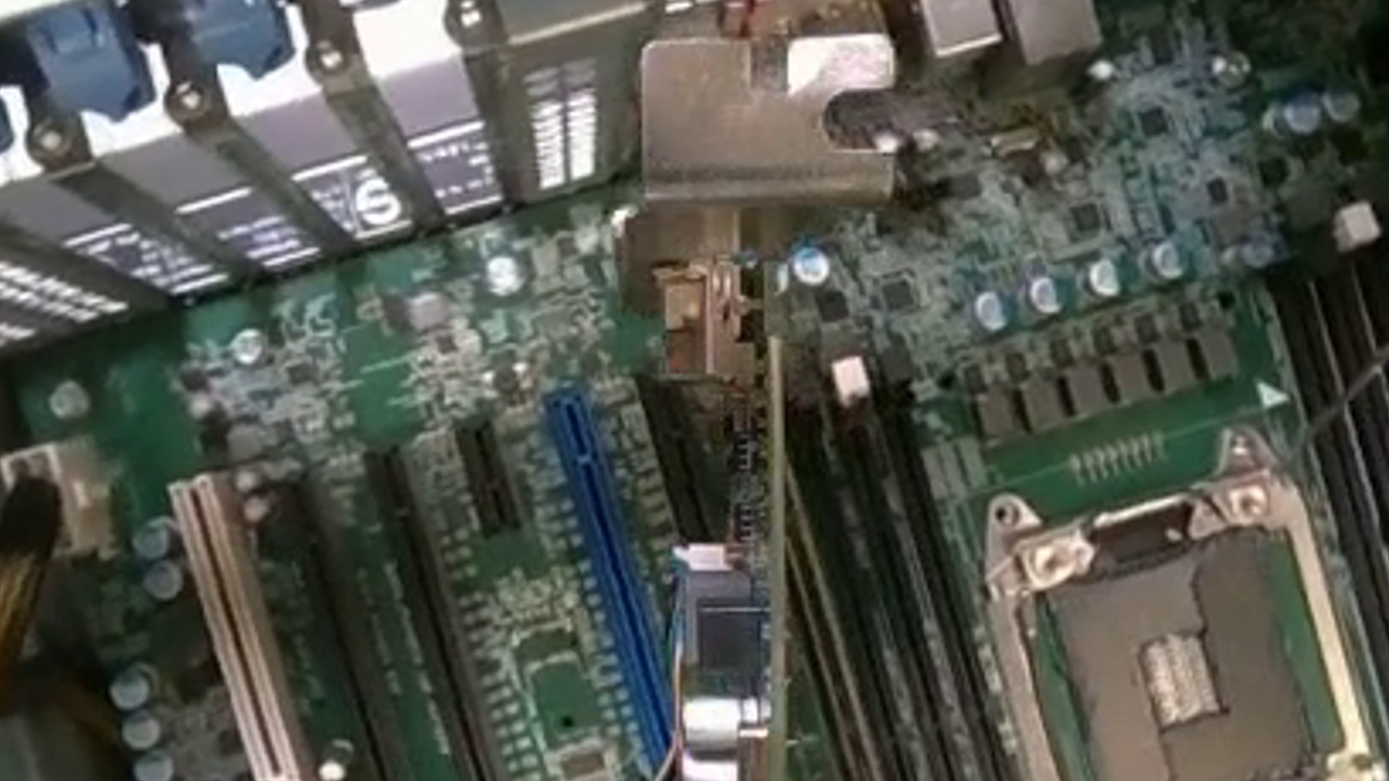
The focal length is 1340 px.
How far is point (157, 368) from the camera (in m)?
0.296
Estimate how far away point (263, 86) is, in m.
0.186
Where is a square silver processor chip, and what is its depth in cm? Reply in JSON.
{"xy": [1180, 687], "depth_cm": 29.8}
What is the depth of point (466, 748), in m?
0.289
